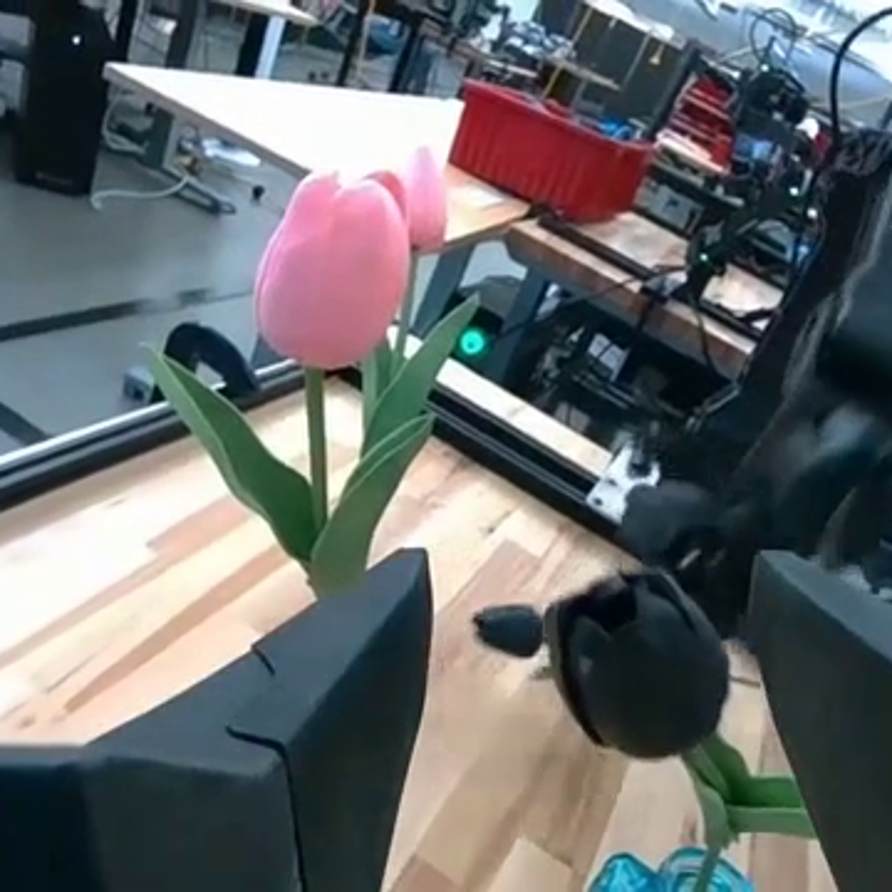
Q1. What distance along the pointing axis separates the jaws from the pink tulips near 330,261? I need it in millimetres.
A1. 80 millimetres

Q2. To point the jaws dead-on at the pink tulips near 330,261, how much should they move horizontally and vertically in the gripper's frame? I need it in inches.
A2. Left: 2.1 inches / up: 1.4 inches

